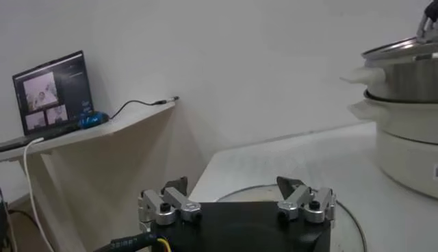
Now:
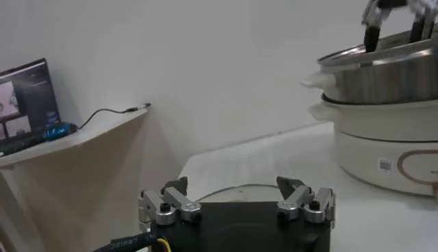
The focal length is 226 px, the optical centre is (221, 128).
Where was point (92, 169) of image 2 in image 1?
[121, 159]
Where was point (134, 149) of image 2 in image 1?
[161, 142]
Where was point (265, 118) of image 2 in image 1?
[295, 116]
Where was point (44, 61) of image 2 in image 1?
[81, 54]
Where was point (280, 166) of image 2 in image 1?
[311, 167]
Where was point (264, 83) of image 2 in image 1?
[296, 79]
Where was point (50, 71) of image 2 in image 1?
[87, 63]
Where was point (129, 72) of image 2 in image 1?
[159, 65]
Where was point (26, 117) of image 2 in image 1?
[63, 106]
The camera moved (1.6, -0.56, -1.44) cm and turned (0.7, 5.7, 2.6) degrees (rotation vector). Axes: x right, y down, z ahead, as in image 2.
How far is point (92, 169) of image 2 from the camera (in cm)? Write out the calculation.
Same point in image 1: (121, 159)
Lens distortion: small
Corrected for the turn = (121, 159) rotated by (-0.7, -5.7, -2.6) degrees = (94, 169)
Disparity in x = 94 − 92 = 2 px, too small to triangulate
Depth ≈ 88.0 cm
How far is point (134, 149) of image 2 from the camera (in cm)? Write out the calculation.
Same point in image 1: (161, 142)
Lens distortion: small
Corrected for the turn = (161, 142) rotated by (-0.7, -5.7, -2.6) degrees = (137, 149)
Disparity in x = 137 − 134 = 3 px, too small to triangulate
Depth ≈ 83.8 cm
